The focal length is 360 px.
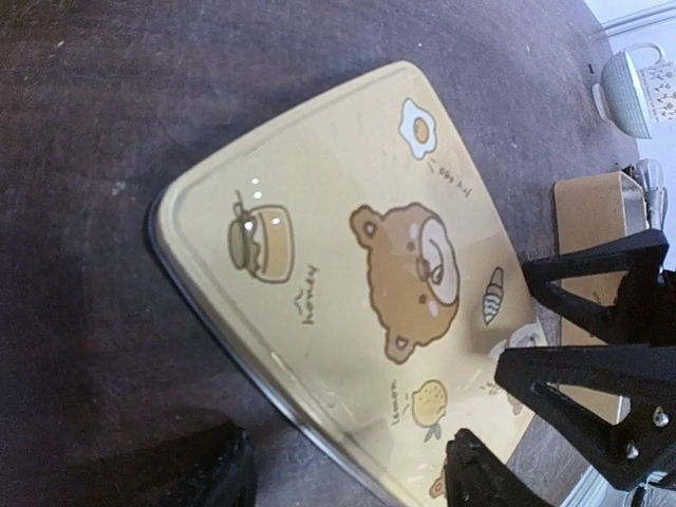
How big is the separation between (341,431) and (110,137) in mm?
108

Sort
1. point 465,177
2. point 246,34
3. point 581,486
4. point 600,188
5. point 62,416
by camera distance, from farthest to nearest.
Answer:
point 581,486 > point 600,188 > point 465,177 > point 246,34 > point 62,416

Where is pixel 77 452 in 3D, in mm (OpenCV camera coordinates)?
(-73, 51, 67)

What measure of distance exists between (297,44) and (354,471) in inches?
5.91

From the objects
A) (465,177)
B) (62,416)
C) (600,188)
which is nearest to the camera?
(62,416)

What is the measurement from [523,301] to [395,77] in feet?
0.403

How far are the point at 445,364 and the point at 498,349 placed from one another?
0.126 ft

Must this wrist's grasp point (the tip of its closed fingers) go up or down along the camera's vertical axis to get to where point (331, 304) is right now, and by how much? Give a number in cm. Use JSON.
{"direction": "up", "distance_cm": 4.1}

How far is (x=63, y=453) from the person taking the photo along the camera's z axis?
6.5cm

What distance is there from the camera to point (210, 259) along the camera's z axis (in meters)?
0.081

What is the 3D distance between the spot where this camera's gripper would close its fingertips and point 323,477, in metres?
0.030

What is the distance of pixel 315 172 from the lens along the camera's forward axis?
0.325 feet

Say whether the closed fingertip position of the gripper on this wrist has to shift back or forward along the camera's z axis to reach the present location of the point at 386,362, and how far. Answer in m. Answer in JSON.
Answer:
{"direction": "forward", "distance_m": 0.019}

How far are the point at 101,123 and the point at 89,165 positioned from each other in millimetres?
12

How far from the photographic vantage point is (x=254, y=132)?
88 millimetres

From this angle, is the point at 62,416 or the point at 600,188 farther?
the point at 600,188

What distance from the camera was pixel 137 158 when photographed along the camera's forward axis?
8.1 cm

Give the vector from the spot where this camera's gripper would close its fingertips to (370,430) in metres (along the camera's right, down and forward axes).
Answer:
(0.006, 0.001, 0.015)

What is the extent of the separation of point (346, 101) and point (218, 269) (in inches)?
2.61

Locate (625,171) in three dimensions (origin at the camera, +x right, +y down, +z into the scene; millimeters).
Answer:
(350, -117, 343)

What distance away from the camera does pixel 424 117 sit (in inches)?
5.00

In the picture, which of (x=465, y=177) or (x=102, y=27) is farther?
(x=465, y=177)

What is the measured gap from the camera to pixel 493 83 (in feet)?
0.595

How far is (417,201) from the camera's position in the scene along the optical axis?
0.123m

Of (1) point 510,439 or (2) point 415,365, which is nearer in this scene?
(2) point 415,365

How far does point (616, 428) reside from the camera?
0.102 meters

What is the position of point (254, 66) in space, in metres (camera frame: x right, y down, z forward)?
(-0.030, -0.064, 0.100)
